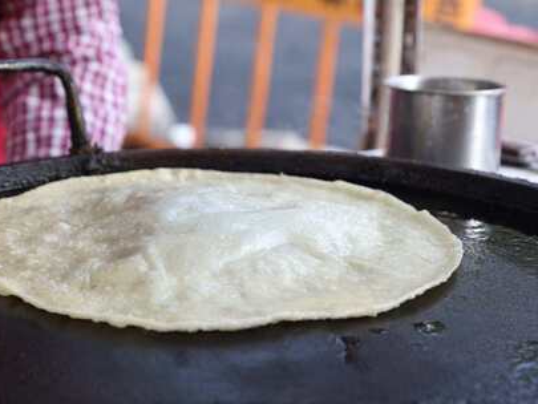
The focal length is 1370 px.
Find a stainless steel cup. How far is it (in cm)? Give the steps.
Location: (445, 121)
Edges: (389, 108), (500, 133)
Apparent size = sqrt((500 - 389)^2 + (133 - 108)^2) = 114 px
Actual size: about 8.9 cm
Depth = focal length * actual size / apparent size = 1370 * 8.9 / 114 = 107.0 cm
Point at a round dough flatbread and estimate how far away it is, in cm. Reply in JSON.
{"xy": [203, 249], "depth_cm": 82.6}
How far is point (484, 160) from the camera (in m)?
1.08
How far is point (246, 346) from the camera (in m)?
0.75
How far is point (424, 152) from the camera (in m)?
1.09
